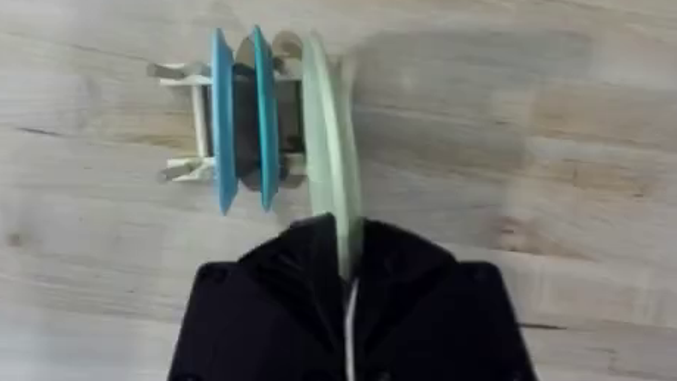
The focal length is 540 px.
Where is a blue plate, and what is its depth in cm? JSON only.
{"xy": [264, 50], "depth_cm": 30.2}
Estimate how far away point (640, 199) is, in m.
0.416
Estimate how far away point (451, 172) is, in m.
0.410
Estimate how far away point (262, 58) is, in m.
0.295
